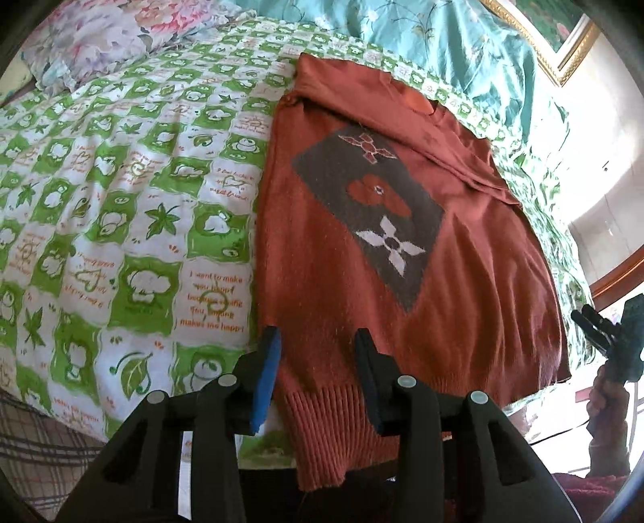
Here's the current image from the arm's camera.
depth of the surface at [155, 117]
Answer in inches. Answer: 6.7
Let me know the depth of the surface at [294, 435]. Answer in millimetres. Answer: 106
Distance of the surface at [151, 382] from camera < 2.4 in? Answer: nope
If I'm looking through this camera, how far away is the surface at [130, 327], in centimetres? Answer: 10.1
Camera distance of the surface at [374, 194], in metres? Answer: 0.215
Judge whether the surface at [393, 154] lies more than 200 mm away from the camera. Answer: yep
